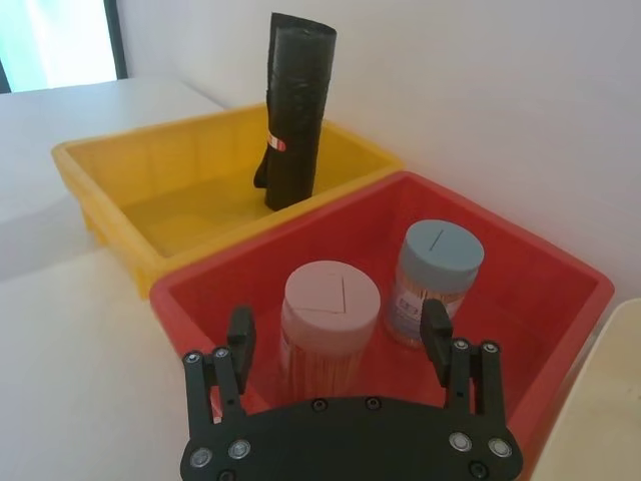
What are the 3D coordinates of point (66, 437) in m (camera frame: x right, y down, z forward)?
(-0.138, 0.106, 0.210)

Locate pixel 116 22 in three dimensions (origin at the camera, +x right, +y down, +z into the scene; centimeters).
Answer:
(-40.1, -42.4, 75.9)

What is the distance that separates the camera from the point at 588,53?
0.255m

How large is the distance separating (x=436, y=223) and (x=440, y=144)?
0.134 metres

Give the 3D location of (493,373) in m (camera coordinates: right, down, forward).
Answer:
(0.061, 0.048, 0.140)

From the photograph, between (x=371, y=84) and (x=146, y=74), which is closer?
(x=371, y=84)

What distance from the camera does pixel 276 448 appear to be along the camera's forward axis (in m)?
0.103

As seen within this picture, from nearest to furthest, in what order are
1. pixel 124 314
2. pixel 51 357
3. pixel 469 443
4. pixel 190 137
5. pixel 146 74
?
pixel 469 443, pixel 51 357, pixel 124 314, pixel 190 137, pixel 146 74

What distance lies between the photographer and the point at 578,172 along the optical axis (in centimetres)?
28.6

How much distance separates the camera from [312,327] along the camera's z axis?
0.606 ft

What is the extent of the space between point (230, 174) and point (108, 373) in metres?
0.244

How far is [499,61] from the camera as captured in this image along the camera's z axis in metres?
0.298

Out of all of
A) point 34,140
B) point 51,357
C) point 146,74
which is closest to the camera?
point 51,357

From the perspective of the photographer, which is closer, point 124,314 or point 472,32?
point 124,314

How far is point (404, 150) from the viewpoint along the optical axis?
15.51 inches

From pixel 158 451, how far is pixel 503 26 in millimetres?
358

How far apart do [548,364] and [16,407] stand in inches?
11.34

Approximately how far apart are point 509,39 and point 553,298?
7.54 inches

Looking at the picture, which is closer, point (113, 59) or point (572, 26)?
point (572, 26)

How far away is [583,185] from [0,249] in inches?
17.63

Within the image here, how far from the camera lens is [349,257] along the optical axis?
1.085 feet

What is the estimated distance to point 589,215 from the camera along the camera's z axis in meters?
0.291

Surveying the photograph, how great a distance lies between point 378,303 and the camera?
0.649 feet
